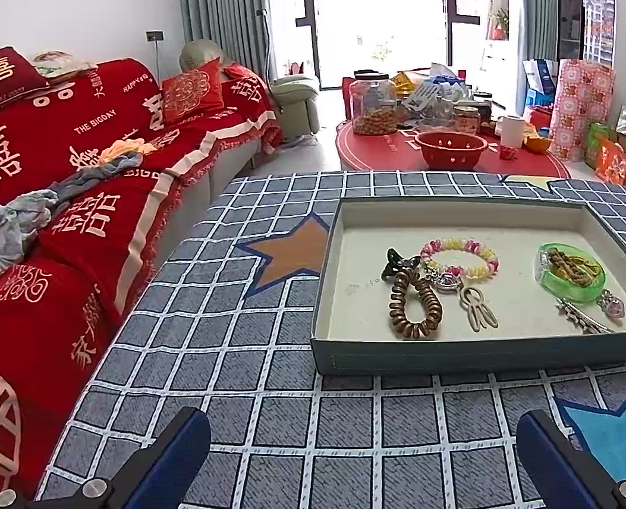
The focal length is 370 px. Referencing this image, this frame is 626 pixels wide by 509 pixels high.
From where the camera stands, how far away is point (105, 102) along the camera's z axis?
5.226 ft

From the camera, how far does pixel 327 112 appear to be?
3673 millimetres

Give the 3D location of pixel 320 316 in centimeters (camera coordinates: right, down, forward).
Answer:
(0.5, 4.3, 25.2)

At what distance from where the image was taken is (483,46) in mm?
3797

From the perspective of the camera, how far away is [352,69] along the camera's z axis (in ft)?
14.331

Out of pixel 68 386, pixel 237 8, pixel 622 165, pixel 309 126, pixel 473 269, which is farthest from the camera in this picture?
pixel 237 8

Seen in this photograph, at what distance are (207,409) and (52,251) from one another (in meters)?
0.823

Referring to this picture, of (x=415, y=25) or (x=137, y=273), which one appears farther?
(x=415, y=25)

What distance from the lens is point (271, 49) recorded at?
9.784 ft

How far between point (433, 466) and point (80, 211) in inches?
43.23

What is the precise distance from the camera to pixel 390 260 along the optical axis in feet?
0.986

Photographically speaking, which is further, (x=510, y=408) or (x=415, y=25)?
(x=415, y=25)

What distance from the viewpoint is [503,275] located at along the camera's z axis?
0.297 meters

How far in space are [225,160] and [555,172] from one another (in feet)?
4.555

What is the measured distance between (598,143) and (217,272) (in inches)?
103.55

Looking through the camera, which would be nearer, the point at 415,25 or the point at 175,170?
the point at 175,170

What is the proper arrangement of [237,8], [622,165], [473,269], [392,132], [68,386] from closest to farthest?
1. [473,269]
2. [68,386]
3. [392,132]
4. [622,165]
5. [237,8]

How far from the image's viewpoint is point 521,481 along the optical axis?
0.486 feet

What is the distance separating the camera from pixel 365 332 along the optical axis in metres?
0.265

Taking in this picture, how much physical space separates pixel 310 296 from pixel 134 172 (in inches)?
41.77

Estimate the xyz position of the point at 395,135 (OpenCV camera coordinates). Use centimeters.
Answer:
(26.5, -40.4, 116.7)

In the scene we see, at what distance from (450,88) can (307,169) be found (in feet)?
3.696

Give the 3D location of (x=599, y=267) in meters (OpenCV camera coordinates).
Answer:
(0.260, 0.003, 0.262)
